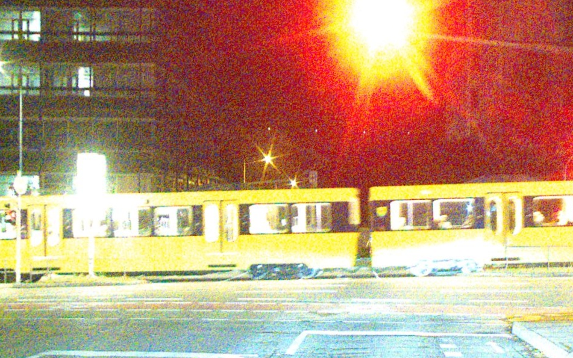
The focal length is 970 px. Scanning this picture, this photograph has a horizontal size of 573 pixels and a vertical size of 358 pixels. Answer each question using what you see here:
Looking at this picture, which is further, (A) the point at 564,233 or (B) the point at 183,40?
(B) the point at 183,40

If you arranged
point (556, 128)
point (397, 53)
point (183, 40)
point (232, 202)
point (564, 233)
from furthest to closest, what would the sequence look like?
point (183, 40) → point (556, 128) → point (232, 202) → point (564, 233) → point (397, 53)

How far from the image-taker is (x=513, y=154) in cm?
7359

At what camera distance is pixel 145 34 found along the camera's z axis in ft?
238

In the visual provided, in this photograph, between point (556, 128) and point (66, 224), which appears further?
point (556, 128)

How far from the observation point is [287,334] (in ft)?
50.2

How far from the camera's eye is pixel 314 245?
38331 millimetres

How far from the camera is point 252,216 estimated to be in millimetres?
41382

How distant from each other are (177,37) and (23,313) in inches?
2371

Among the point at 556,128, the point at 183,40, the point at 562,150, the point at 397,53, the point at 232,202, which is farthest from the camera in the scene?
the point at 183,40

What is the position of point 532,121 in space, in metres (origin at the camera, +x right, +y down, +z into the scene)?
(16.60, -3.73, 64.80)

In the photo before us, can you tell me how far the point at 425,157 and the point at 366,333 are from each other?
5763 centimetres

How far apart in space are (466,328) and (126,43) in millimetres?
60054

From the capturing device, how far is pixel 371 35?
2011 centimetres

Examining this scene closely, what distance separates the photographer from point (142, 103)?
73.3m

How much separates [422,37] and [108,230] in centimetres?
2287

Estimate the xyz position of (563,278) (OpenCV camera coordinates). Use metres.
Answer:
(9.34, 3.20, 32.12)

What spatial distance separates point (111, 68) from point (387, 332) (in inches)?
2380

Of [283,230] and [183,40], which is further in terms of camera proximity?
[183,40]

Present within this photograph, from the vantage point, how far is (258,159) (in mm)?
81077

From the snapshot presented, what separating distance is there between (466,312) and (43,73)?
58740mm

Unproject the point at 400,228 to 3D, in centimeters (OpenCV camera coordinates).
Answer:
(446, 185, 3779)

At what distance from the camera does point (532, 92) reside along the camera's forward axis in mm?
64487
